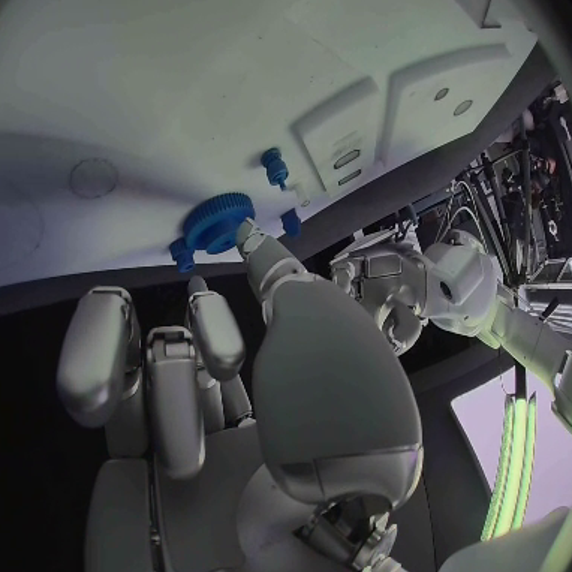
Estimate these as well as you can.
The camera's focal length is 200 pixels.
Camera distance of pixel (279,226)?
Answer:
Somewhere near 25 cm.
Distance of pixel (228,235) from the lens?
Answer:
Maybe 15 cm.
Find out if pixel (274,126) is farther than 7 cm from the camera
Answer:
yes
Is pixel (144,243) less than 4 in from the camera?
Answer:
no
